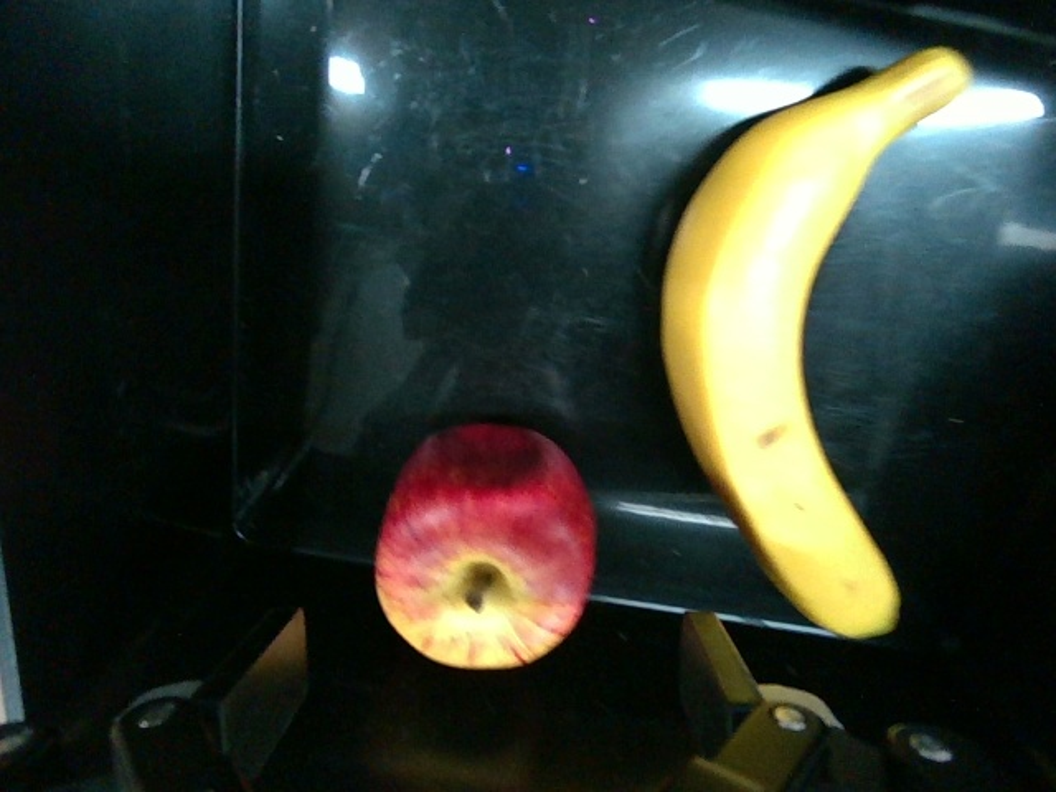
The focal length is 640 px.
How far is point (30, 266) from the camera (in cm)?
12.8
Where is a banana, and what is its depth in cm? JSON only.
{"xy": [759, 330], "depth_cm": 18.0}
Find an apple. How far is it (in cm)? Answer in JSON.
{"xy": [484, 543], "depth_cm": 17.1}
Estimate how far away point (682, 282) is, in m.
0.187
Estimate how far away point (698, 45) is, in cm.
18.2
